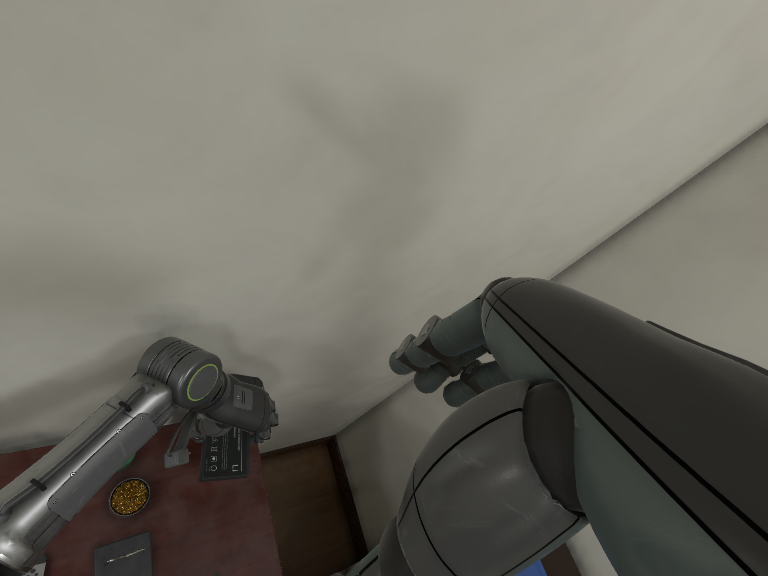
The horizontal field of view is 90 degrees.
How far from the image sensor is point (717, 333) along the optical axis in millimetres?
686

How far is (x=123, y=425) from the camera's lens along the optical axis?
1.338ft

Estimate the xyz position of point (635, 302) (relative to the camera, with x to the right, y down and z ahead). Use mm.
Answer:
(518, 30, 787)

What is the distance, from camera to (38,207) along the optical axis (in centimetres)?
32.2

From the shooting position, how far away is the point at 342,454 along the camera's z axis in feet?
5.324

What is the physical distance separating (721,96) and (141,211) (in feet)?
2.439

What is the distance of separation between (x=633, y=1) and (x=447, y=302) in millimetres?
563

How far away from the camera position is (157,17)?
0.243 metres

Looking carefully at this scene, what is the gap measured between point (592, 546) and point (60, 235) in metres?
1.092

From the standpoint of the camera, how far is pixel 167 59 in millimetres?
264

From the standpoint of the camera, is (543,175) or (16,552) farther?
(543,175)

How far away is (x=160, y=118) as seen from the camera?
0.968ft

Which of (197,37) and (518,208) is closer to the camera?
(197,37)

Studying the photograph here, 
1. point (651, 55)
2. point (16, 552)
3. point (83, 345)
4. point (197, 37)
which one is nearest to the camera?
point (197, 37)

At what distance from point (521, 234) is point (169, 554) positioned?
838 millimetres

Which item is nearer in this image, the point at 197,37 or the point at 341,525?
the point at 197,37

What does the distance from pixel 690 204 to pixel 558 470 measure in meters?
0.866

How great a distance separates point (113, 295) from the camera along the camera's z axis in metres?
0.443

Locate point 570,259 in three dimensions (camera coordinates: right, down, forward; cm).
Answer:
(42.1, -6.4, 86.2)

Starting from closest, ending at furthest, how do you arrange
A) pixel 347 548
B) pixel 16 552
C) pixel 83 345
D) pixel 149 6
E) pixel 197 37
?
pixel 149 6, pixel 197 37, pixel 16 552, pixel 83 345, pixel 347 548

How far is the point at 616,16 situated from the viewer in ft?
1.184

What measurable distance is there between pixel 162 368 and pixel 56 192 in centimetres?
22.5

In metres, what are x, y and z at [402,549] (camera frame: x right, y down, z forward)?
(0.005, 0.067, 0.098)
